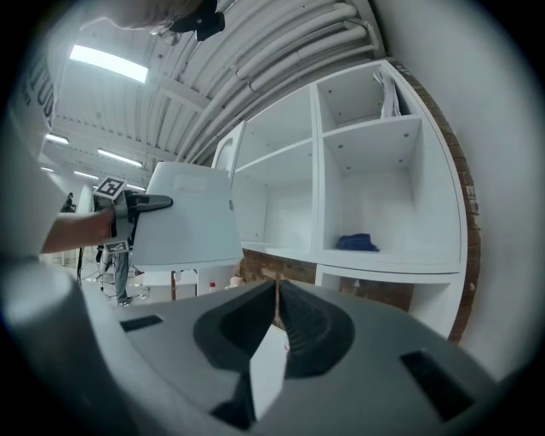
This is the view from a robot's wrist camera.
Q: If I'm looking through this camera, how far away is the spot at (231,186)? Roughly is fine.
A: ~55 cm
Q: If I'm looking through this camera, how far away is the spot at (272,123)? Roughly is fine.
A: ~59 cm
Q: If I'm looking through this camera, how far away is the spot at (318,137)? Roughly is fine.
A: ~31 cm
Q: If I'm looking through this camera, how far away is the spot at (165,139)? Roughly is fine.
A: ~192 cm
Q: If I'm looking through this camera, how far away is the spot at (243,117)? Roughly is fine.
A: ~122 cm
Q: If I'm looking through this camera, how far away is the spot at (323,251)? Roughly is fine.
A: ~26 cm
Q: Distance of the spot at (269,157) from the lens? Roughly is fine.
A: ~42 cm
